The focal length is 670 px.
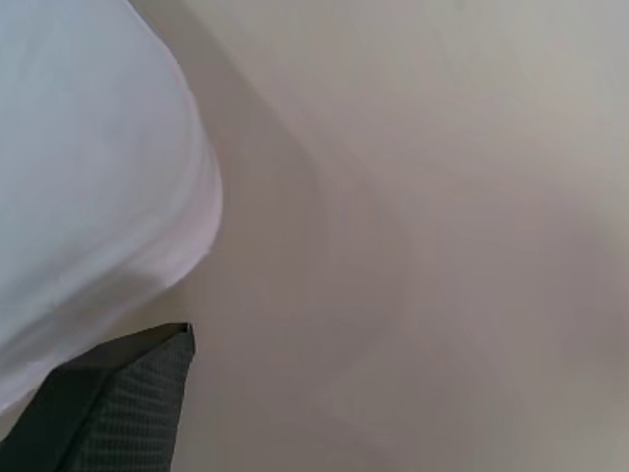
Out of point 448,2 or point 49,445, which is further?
point 448,2

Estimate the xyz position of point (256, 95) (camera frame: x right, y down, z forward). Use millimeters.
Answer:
(-10, -23, 115)

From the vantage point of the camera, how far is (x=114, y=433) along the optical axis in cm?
7.1

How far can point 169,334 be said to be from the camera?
0.272 ft

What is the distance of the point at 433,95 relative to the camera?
0.386ft

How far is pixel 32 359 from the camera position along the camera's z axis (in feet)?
0.290

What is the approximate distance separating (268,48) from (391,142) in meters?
0.027

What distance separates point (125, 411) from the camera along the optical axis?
75 millimetres

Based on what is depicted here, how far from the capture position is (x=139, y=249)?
0.093 m

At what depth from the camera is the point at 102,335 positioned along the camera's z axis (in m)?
0.095

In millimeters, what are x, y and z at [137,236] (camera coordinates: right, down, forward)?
(-24, 0, 93)

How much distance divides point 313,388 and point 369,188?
0.114 feet

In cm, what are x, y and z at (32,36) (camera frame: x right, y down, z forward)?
(-4.0, -2.8, 10.0)

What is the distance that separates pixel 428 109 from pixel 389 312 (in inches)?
1.44

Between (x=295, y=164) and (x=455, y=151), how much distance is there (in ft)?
0.092

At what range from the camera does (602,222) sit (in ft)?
0.363

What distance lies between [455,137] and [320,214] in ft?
0.091

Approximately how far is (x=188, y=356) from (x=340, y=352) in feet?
0.094

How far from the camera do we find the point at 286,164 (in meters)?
0.112
